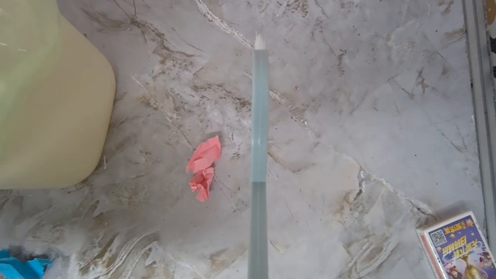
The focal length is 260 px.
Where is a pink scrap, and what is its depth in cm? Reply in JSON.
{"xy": [206, 155], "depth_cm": 32.5}
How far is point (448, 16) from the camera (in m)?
0.344
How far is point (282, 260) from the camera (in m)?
0.318
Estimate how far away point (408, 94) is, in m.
0.335
